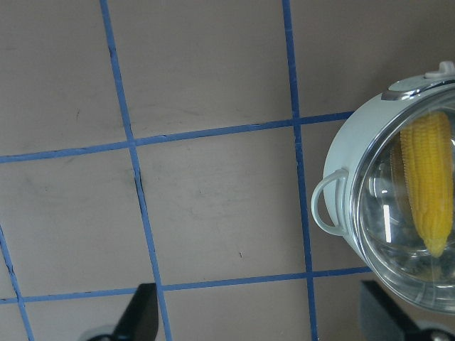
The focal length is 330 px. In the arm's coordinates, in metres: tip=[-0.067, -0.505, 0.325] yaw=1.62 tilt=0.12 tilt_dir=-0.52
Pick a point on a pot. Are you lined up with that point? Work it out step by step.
Pot: pixel (340, 163)
Spot straight below the gripper: (252, 165)
Offset right in the picture ~ 0.101 m
Offset up in the picture ~ 0.020 m
Picture right, in the arm's axes = (cos(yaw), sin(yaw)) = (cos(1.62), sin(1.62)) = (-0.049, 0.999)
Picture up, in the arm's axes = (-sin(yaw), cos(yaw)) = (-0.999, -0.049)
Move = offset right * picture right + offset up * picture up = 0.101 * (-0.049, 0.999) + 0.020 * (-0.999, -0.049) = (-0.025, 0.100) m
Target = tip + move = (-0.067, -0.505) + (-0.025, 0.100) = (-0.092, -0.405) m
Distance to move = sqrt((-0.025)**2 + 0.100**2) = 0.103 m
Lined up (within 0.02 m)? 0.103 >= 0.02, so no
